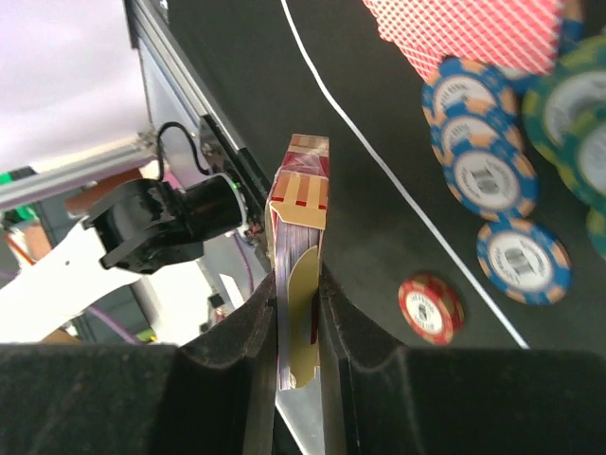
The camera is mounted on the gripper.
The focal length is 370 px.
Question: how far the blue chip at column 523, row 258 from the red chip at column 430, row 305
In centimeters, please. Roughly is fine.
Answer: 6

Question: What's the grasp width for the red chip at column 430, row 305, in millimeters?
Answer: 38

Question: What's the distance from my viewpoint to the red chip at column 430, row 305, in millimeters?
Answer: 207

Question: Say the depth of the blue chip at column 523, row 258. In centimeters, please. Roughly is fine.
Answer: 16

